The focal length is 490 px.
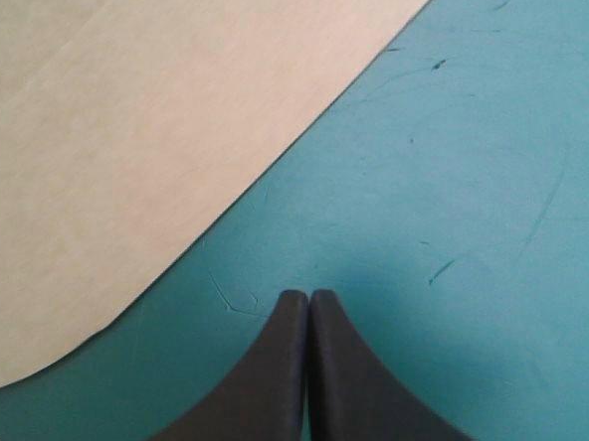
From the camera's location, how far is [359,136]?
181 millimetres

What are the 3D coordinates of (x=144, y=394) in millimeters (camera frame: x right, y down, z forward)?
(-55, 64, 188)

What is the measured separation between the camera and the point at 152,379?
7.38 inches

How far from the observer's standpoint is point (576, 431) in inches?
6.31

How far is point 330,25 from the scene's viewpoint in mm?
179

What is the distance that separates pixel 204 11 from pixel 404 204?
0.105m

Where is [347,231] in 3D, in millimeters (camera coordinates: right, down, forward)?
(19, 4, 179)

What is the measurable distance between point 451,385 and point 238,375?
0.361ft

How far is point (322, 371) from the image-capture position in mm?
85

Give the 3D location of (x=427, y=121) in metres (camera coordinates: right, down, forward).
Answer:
(0.048, -0.036, 0.177)

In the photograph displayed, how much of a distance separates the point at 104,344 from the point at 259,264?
0.066m

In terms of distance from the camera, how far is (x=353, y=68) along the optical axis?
178 millimetres

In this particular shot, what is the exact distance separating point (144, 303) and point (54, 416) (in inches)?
2.13

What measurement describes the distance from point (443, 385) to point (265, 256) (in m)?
0.076

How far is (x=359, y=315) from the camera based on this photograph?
0.176 meters

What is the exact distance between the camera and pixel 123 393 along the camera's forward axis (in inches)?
7.43

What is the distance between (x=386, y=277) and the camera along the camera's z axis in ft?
0.576

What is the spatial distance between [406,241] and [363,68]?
0.066 metres
